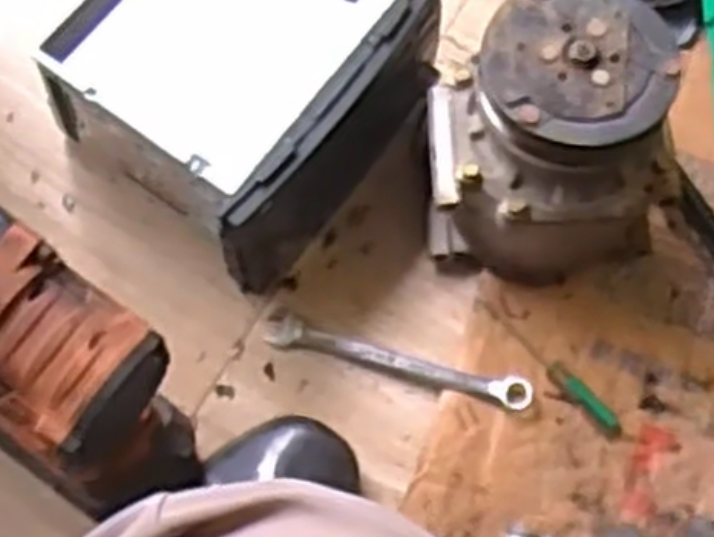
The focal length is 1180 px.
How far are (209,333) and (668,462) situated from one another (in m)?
0.305

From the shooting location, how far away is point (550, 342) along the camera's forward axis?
786mm

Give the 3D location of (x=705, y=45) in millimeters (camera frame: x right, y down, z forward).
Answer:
(248, -160, 848)

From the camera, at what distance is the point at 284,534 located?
0.280 metres

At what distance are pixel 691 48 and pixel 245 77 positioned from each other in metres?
0.343

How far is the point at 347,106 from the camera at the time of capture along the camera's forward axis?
0.707 m

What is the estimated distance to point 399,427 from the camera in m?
0.765

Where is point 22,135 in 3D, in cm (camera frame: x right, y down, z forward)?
(-23.5, -9.3, 81.3)

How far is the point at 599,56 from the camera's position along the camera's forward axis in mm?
630

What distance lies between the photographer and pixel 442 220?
787mm

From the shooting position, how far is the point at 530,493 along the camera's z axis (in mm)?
761

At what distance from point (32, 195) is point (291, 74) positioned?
0.697ft

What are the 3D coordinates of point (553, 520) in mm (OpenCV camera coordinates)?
(120, 154, 751)

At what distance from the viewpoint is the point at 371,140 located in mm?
786

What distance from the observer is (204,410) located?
755mm
